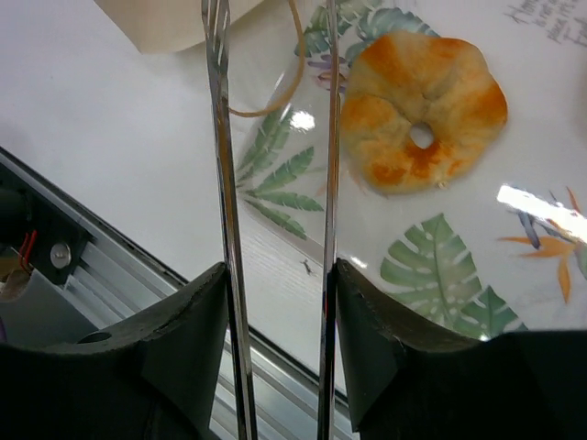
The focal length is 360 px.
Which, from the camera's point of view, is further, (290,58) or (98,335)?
(290,58)

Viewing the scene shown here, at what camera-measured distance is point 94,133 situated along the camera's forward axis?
385 mm

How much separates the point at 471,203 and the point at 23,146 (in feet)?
1.58

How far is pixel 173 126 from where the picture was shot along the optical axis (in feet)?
1.15

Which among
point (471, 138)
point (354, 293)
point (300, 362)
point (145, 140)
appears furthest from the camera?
point (145, 140)

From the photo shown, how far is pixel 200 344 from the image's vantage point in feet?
0.33

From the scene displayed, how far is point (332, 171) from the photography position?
0.944 ft

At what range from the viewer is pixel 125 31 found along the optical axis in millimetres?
354

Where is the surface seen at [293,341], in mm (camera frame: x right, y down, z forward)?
(-1, 98, 300)

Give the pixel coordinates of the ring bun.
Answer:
[422, 110]

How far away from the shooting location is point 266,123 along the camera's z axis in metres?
0.32

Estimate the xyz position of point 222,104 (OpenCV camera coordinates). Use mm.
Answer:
(-67, -108, 332)

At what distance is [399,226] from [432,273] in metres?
0.04

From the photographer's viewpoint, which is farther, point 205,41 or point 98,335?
point 205,41

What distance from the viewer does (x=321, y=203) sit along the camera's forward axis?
0.29m

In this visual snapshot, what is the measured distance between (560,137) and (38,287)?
0.50m

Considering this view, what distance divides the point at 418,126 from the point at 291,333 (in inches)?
7.42

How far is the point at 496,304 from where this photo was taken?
248 millimetres
